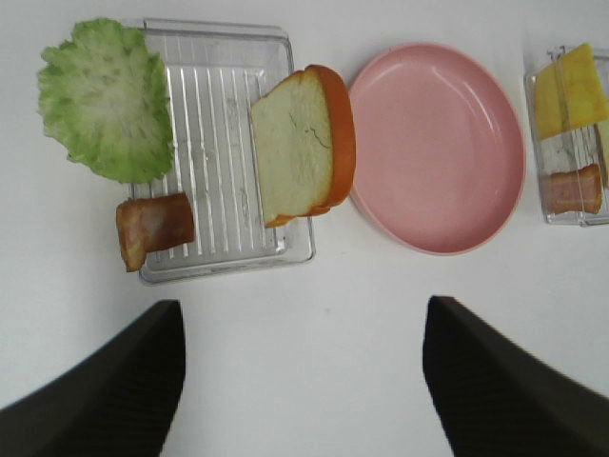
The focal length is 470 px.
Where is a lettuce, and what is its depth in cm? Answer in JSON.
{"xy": [102, 85], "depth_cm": 31.5}
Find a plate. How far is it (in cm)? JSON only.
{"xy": [439, 181], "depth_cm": 47.7}
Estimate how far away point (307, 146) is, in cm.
31.8
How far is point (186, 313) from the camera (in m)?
0.377
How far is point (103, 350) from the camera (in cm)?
9.1
